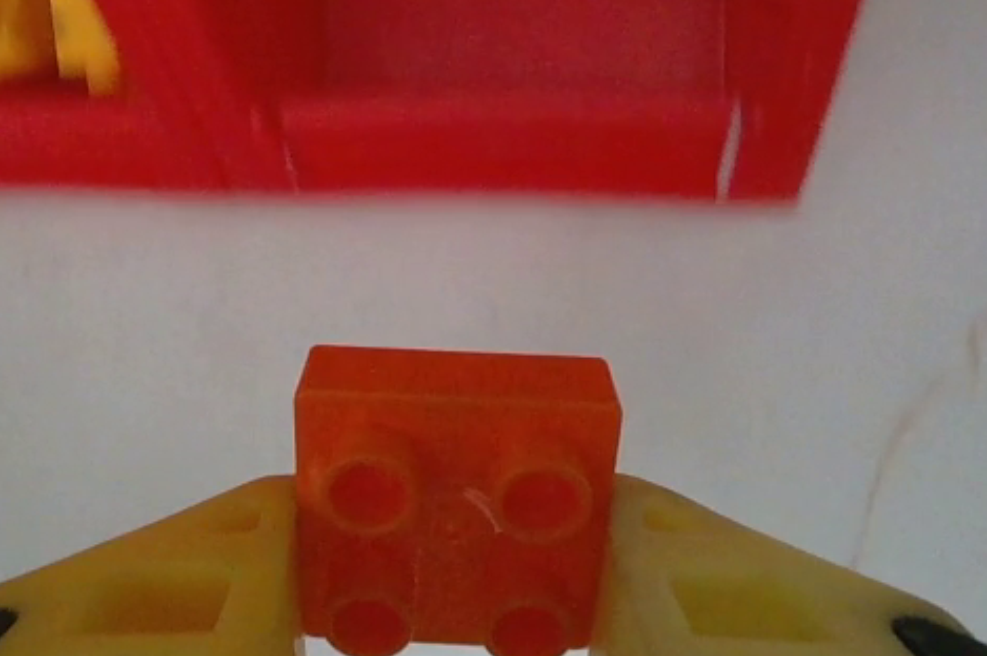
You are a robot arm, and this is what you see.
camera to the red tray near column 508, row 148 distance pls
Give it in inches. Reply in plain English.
The distance between the lens and the red tray near column 508, row 148 is 6.5 inches.

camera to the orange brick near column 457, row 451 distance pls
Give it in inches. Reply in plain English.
The distance between the lens and the orange brick near column 457, row 451 is 3.2 inches.

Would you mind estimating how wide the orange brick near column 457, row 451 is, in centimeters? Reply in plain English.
A grasp on the orange brick near column 457, row 451 requires a jaw opening of about 3.1 centimeters.

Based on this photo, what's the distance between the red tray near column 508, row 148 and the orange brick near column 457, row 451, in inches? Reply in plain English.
As the crow flies, the red tray near column 508, row 148 to the orange brick near column 457, row 451 is 3.7 inches.

